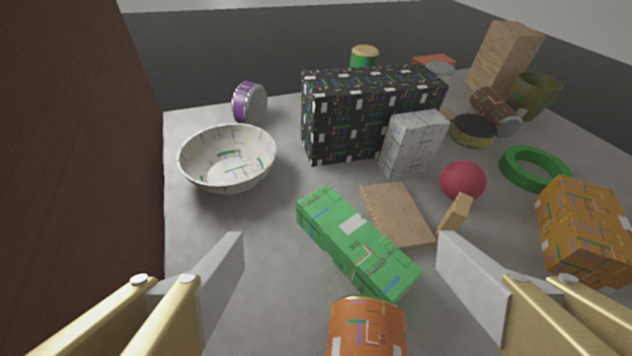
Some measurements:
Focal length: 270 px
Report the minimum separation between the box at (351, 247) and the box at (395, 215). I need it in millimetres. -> 8 millimetres
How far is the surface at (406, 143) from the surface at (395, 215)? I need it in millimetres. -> 112 millimetres
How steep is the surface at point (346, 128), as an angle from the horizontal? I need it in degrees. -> 90 deg
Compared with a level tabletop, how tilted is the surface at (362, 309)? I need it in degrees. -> 16 deg
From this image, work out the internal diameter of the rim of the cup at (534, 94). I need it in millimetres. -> 84 millimetres
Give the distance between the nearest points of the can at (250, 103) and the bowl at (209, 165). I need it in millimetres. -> 37 millimetres
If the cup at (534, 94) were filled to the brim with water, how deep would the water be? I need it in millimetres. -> 78 millimetres
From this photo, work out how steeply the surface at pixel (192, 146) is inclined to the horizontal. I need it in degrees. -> 71 deg
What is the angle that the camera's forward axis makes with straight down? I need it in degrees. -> 45 deg
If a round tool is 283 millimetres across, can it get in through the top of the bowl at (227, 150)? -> No
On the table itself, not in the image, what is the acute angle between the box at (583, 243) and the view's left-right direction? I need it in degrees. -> 66 deg
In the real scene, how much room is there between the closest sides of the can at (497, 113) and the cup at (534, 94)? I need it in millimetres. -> 24 millimetres
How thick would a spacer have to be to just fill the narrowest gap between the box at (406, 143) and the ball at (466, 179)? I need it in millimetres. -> 30 millimetres
